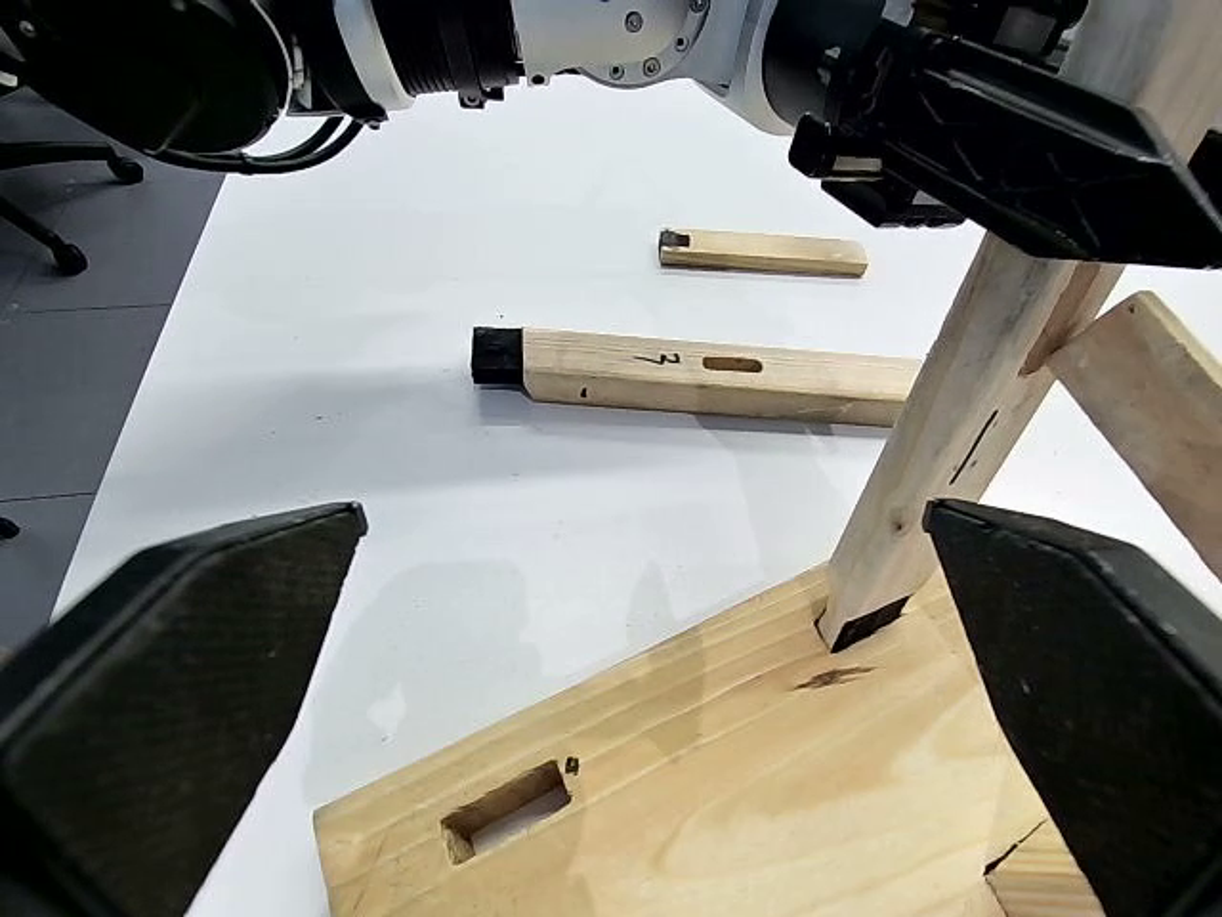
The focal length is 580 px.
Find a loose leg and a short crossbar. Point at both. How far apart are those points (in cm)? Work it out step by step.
Loose leg: at (697, 373), depth ≈ 29.7 cm
Short crossbar: at (762, 251), depth ≈ 37.3 cm
Difference in the image plane ≈ 10.5 cm
Depth difference = 37.3 - 29.7 = 7.6 cm
Distance = √(difference in the image plane² + depth difference²) = √(10.5² + 7.6²) = 13.0 cm
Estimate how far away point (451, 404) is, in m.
0.298
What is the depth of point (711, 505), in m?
0.277
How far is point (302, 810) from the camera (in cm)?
19.4
